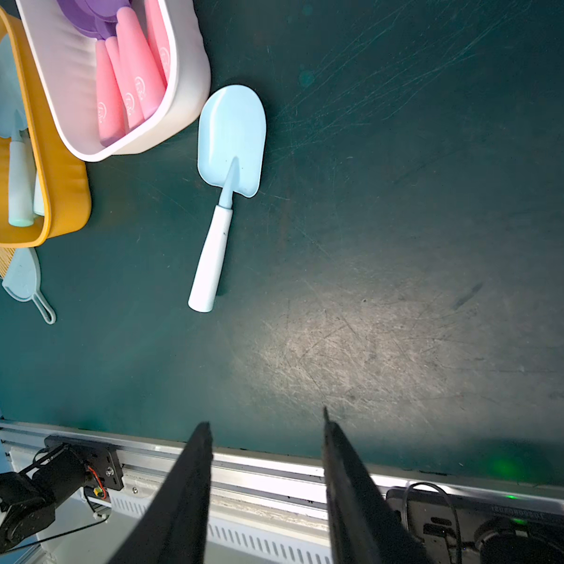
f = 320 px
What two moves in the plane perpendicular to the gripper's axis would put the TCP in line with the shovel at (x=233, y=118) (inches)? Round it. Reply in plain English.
The in-plane displacement from the gripper axis to the shovel at (x=233, y=118) amounts to 1 in left and 3 in up.
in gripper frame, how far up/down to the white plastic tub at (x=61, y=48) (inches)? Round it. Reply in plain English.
The gripper's vertical error to the white plastic tub at (x=61, y=48), expressed in its own frame, is 5 in up.
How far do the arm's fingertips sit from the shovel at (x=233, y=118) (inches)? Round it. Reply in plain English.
The gap from the gripper tips to the shovel at (x=233, y=118) is around 10 in.
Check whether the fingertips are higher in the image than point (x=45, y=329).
No.
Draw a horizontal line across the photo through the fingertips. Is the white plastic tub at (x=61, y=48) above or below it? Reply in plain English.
In the photo, the white plastic tub at (x=61, y=48) is above the fingertips.
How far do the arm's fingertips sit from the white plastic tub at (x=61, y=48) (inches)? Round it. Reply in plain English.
The gap from the gripper tips to the white plastic tub at (x=61, y=48) is around 16 in.
